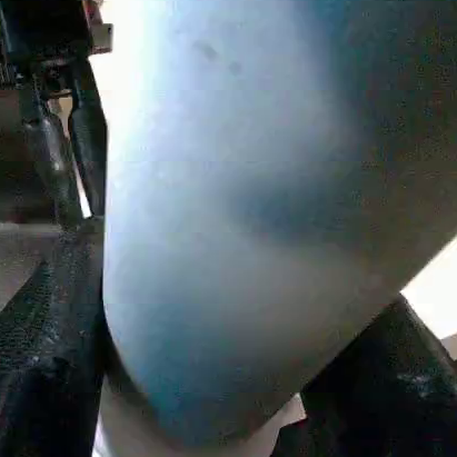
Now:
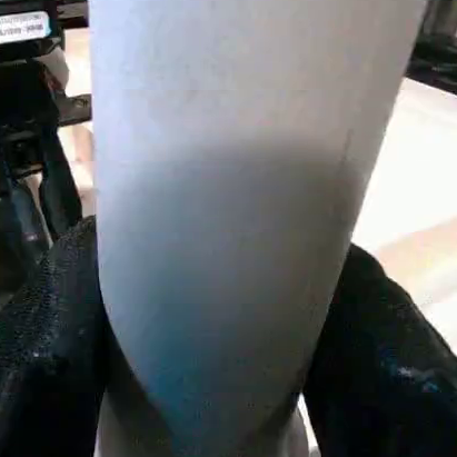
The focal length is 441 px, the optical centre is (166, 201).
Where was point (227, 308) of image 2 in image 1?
[219, 333]
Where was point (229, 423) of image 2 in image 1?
[213, 420]
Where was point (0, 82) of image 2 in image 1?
[25, 2]
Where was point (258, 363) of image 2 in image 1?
[247, 378]
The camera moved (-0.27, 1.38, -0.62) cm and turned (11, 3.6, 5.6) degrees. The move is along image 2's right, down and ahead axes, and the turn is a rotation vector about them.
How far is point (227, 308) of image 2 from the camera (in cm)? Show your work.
Same point in image 1: (219, 333)
Lens distortion: small
With the camera's turn undone = (219, 333) rotated by (-11, -3.6, -5.6) degrees = (212, 426)
Parallax in y = 426 - 308 = 118 px
Pixels from centre = 426 - 201 = 225 px
Depth = (focal length * move down - pixels from centre * move ahead) / parallax = (441 * 1.38 - 225 * (-0.62)) / 118 = (608.58 - (-139.5)) / 118 = 748.08 / 118 = 6.3 cm
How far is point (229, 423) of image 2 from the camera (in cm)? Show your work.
Same point in image 1: (213, 420)
Lens distortion: small
With the camera's turn undone = (213, 420) rotated by (-11, -3.6, -5.6) degrees = (217, 531)
Parallax in y = 531 - 423 = 108 px
Pixels from centre = 531 - 201 = 330 px
Depth = (focal length * move down - pixels from centre * move ahead) / parallax = (441 * 1.38 - 330 * (-0.62)) / 108 = (608.58 - (-204.6)) / 108 = 813.18 / 108 = 7.5 cm
